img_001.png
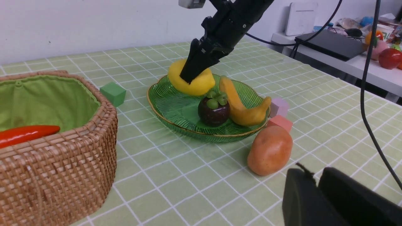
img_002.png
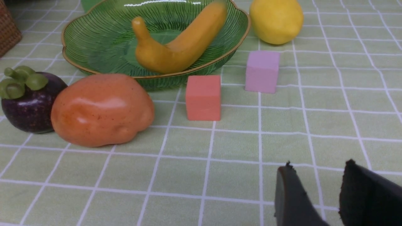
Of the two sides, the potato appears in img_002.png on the left.
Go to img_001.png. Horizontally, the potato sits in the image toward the right.
